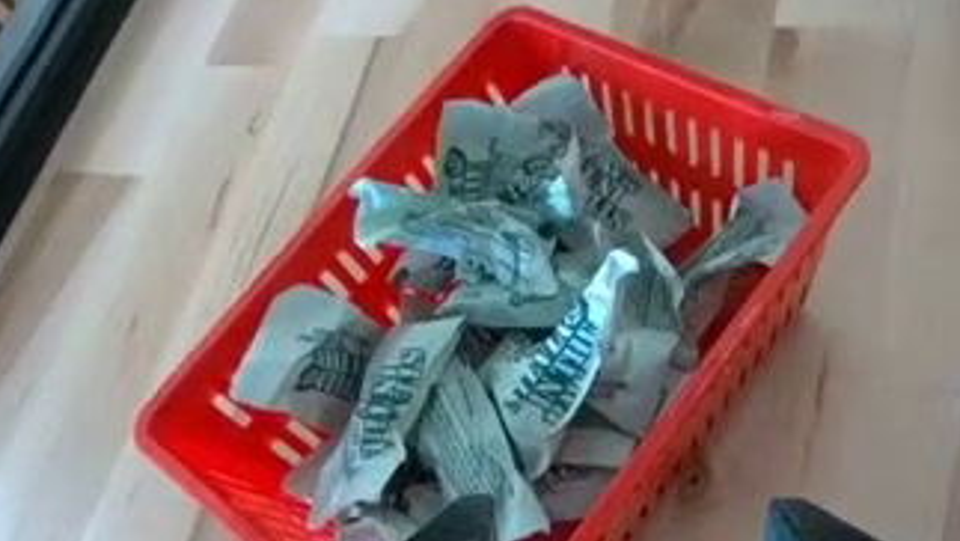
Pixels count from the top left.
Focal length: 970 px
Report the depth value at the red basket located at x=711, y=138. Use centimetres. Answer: 23.9
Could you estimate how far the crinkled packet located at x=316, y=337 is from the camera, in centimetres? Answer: 23.8
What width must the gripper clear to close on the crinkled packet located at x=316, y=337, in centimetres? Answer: 2.8
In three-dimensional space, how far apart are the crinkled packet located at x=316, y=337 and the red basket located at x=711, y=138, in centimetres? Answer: 11.0
